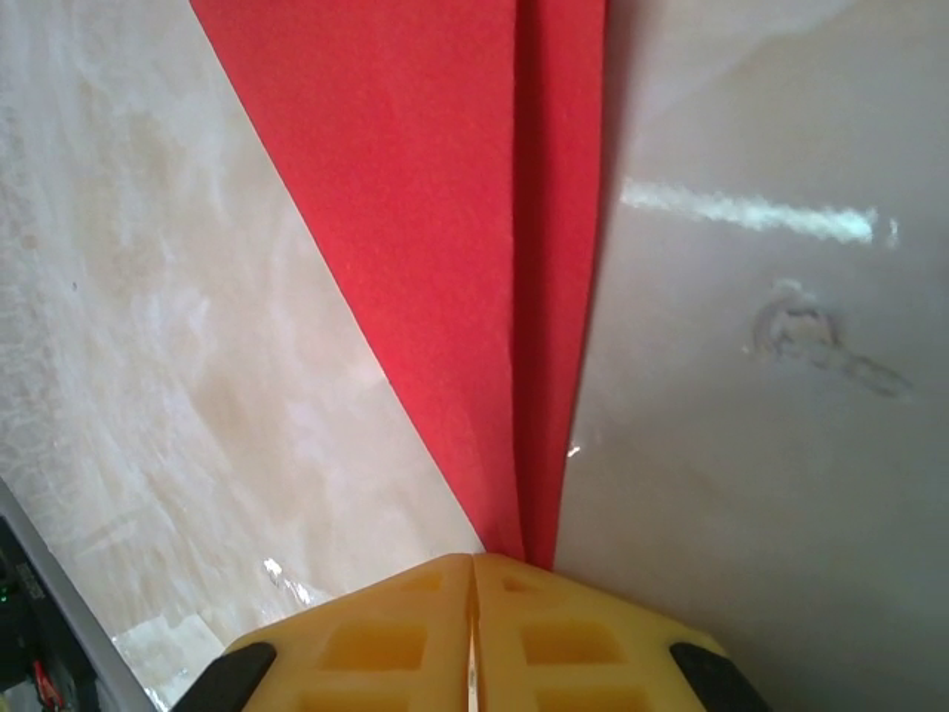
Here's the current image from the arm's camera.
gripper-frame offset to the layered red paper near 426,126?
Left: 7 millimetres / up: 67 millimetres / forward: 17 millimetres.
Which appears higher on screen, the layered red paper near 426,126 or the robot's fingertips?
The layered red paper near 426,126.
